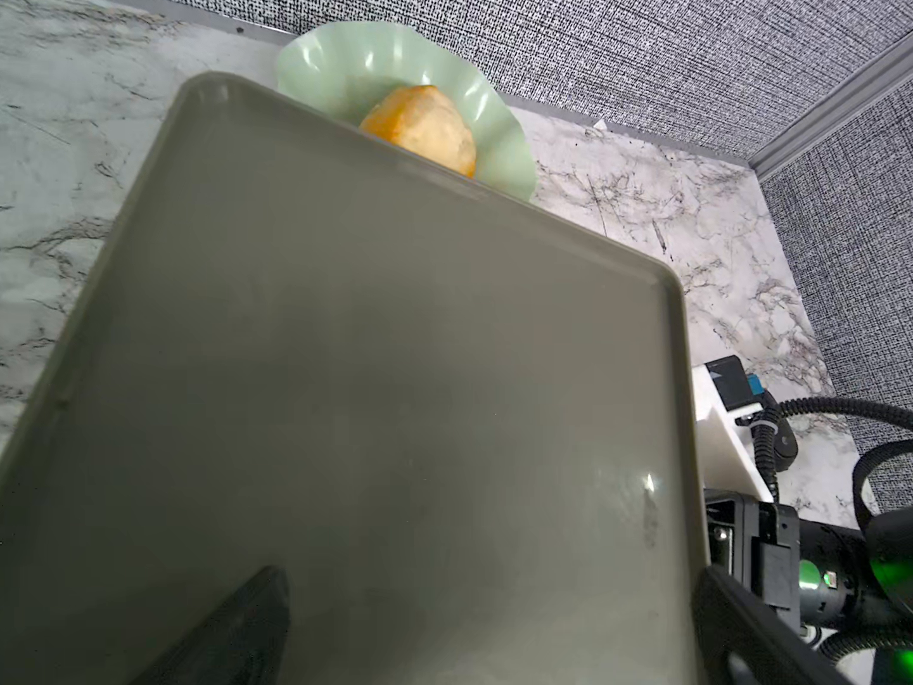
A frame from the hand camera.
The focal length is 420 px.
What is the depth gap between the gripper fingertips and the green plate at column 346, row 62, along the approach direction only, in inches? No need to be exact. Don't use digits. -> Fourteen inches.
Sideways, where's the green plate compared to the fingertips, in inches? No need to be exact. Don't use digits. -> Left four inches.
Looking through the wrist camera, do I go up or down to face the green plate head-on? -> Up.
